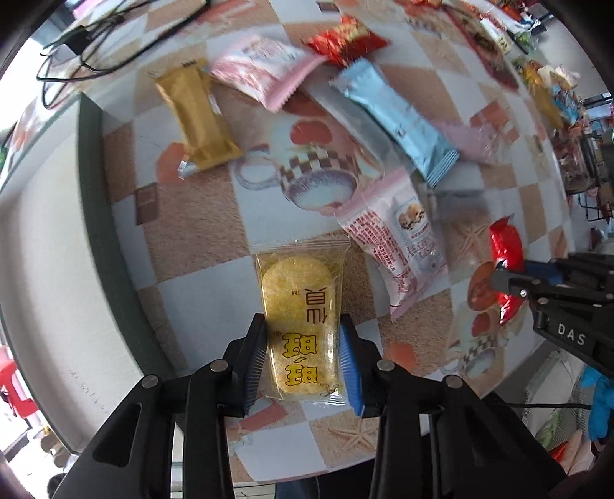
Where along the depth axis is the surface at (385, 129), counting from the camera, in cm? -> 14.0 cm.
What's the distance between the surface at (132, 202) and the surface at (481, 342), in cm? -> 30.5 cm.
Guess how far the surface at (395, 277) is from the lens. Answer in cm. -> 14.4 cm.
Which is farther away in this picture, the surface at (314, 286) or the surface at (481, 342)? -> The surface at (481, 342).
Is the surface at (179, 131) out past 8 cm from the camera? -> Yep.
